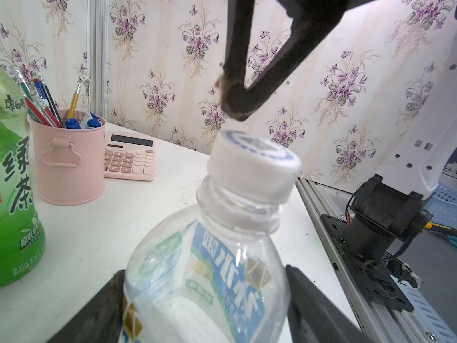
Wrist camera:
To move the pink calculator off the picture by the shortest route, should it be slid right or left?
left

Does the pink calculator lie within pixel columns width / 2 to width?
no

